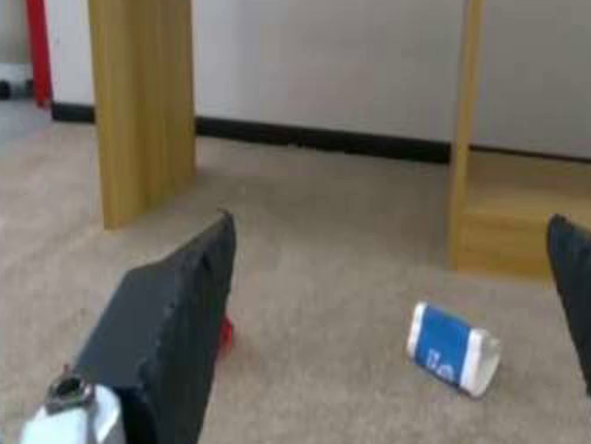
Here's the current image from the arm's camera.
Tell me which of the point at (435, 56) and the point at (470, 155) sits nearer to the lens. The point at (470, 155) is nearer the lens.
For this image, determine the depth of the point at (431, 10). Close to 159 cm.
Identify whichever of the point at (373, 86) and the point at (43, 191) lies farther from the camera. That's the point at (373, 86).
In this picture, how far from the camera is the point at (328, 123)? Estimated at 171 cm.
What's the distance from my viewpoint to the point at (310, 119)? Looks like 172 cm.
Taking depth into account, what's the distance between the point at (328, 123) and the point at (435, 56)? Estimated: 34 cm.
